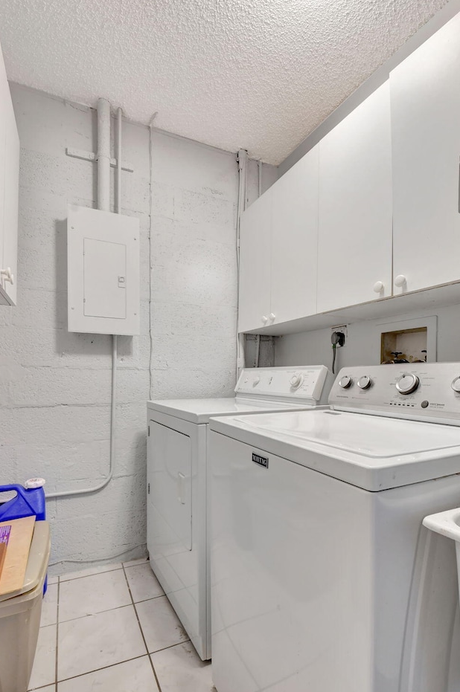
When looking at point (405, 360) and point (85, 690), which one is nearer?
point (85, 690)

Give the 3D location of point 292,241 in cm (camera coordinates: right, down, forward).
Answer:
(33, -55, 188)

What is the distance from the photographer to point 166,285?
2.22 meters

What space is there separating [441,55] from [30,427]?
229cm

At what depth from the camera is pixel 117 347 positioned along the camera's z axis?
207cm

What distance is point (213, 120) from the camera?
212 centimetres

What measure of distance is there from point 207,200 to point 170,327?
0.89m

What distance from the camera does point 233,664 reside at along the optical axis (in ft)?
3.54

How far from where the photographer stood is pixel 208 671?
1.33 metres

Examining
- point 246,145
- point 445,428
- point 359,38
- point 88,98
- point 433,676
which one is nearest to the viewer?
point 433,676

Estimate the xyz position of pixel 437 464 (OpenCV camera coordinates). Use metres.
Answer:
(0.39, 0.23, 0.69)

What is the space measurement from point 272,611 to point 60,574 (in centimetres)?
152

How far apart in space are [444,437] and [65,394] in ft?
5.80

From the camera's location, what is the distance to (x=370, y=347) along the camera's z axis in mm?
1805

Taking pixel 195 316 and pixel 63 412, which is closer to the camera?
pixel 63 412

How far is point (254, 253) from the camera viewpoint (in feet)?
7.40

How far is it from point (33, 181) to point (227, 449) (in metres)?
1.77

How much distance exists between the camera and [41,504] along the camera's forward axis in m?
1.73

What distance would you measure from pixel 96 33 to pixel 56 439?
1.94 m

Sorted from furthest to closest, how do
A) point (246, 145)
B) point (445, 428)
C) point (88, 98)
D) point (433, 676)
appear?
1. point (246, 145)
2. point (88, 98)
3. point (445, 428)
4. point (433, 676)

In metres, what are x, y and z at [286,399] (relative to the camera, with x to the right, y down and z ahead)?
(0.29, 0.27, 1.85)

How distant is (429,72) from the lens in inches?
45.8

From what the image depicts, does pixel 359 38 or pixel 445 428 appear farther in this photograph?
pixel 359 38
